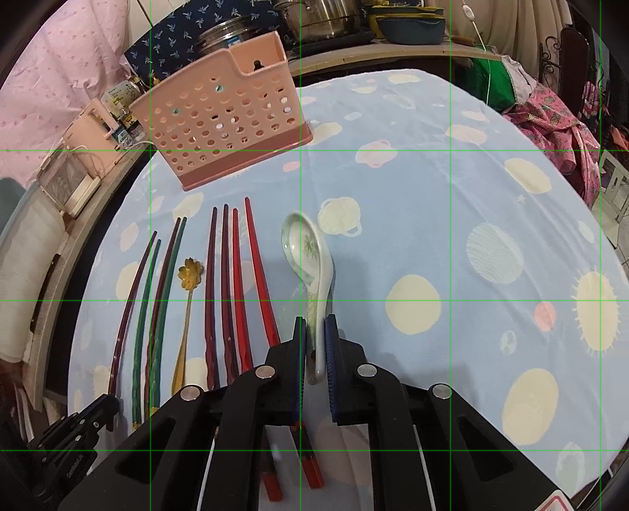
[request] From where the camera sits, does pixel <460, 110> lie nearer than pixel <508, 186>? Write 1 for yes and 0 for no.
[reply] 0
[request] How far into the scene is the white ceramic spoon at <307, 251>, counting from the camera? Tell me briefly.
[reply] The depth is 155mm.
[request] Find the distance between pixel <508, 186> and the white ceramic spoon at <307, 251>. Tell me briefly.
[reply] roughly 181mm
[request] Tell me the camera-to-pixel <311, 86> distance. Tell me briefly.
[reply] About 397mm from the camera.
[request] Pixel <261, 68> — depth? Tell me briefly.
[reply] 183mm or so.
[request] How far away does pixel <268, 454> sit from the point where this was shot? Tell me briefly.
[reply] Around 105mm.
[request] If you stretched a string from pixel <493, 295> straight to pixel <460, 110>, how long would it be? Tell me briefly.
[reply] Best guess: 262mm.
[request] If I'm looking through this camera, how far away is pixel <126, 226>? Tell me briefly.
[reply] Roughly 295mm.
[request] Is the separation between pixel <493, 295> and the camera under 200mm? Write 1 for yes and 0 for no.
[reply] 1
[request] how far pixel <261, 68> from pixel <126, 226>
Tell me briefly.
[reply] My estimate is 302mm.
